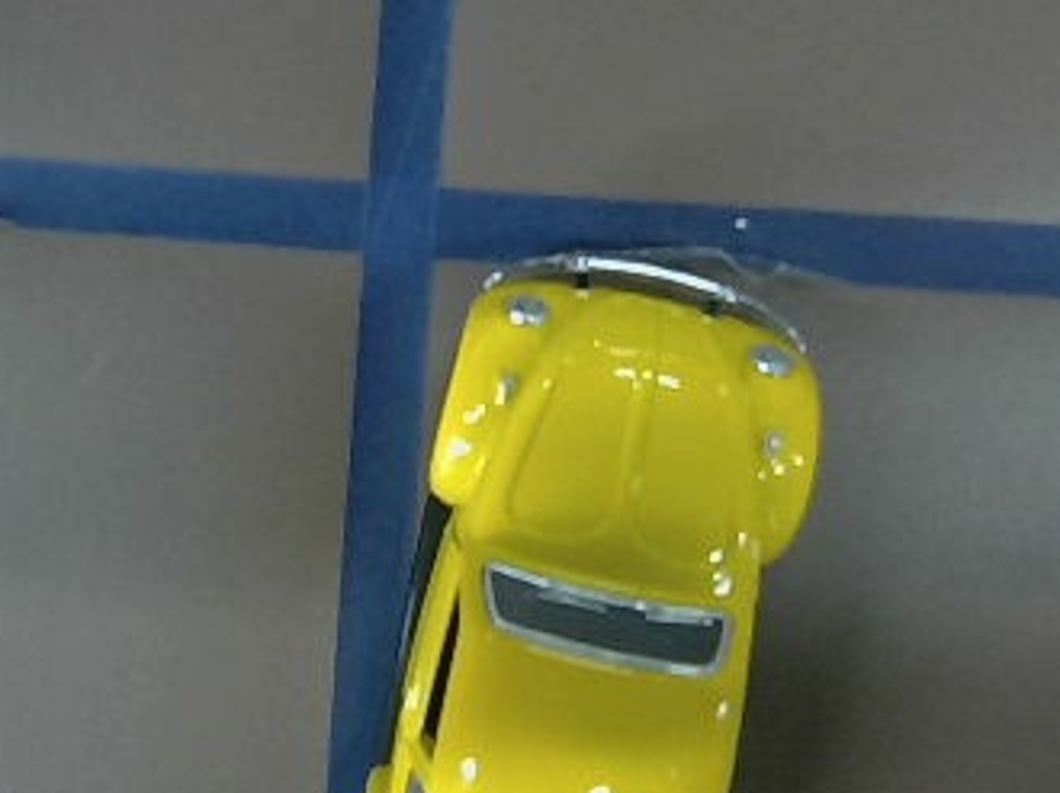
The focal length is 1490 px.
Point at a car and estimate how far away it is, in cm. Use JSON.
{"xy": [627, 447], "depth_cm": 17.9}
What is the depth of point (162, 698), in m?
0.217
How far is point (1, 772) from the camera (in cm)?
22.0
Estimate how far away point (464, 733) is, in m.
0.174
